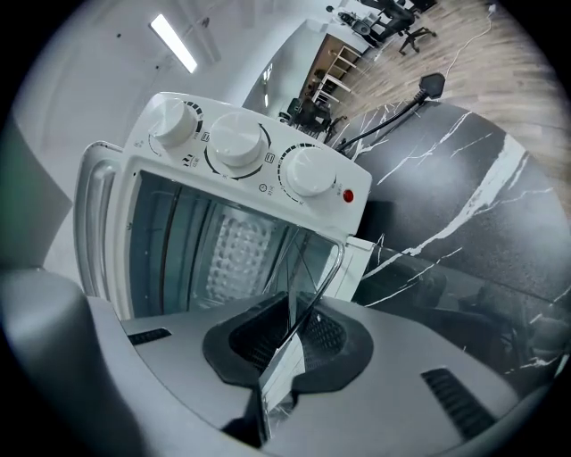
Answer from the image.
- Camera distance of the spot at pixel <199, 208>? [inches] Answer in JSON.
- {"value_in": 9.9}
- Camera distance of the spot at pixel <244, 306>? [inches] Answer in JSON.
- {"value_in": 3.0}
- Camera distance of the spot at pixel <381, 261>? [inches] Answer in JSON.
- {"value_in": 4.4}
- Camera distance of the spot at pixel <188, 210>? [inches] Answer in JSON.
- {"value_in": 9.6}
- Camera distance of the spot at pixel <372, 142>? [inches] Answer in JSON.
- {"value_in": 6.9}
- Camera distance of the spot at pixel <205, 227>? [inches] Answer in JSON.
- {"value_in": 10.8}
